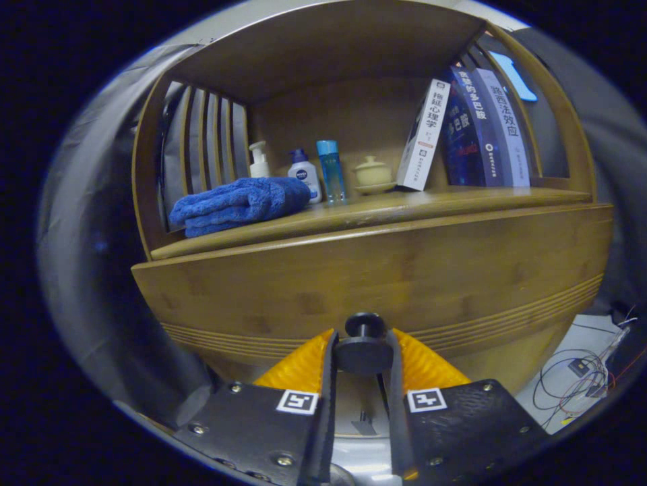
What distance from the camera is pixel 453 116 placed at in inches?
11.20

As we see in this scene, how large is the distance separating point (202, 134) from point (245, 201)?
0.25 metres

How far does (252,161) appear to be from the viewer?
0.49 metres

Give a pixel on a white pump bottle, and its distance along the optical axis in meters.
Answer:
(259, 160), 0.454 meters

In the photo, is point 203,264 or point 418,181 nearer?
point 203,264

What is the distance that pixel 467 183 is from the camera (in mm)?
321

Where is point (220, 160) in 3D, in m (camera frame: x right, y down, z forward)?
(-0.225, -0.197, 0.399)

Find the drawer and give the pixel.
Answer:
(374, 277)

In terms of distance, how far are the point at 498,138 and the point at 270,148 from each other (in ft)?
1.65

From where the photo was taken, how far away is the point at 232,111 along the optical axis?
16.44 inches

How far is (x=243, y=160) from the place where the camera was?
48.1 cm

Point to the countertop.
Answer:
[482, 197]

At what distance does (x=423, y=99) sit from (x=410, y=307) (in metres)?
0.43

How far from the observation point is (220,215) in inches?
10.00

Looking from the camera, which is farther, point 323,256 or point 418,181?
point 418,181

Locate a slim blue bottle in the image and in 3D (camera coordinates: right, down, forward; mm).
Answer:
(331, 171), at (11, -162, 420)

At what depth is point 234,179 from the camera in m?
0.44

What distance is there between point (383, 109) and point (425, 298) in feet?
1.67

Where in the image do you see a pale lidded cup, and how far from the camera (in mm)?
[373,173], 377 mm

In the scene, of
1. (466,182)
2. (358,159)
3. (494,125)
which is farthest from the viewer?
(358,159)

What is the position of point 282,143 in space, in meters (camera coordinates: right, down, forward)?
(-0.115, -0.286, 0.502)

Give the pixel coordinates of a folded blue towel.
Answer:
(239,204)

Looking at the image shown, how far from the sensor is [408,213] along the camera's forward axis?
146mm
